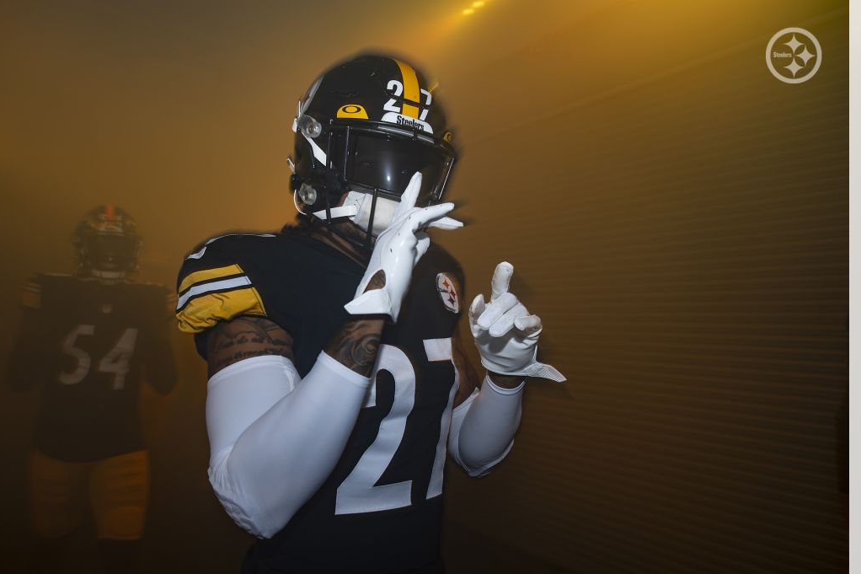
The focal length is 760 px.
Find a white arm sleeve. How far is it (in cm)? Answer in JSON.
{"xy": [278, 434], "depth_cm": 107.4}
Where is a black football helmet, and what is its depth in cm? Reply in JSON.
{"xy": [367, 138], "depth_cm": 131.1}
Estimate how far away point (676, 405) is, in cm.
163.9
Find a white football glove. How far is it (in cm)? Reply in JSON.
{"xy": [400, 253], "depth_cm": 112.2}
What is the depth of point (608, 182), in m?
1.700
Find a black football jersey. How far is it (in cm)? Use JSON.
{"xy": [391, 414], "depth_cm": 127.7}
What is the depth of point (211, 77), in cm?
146.3
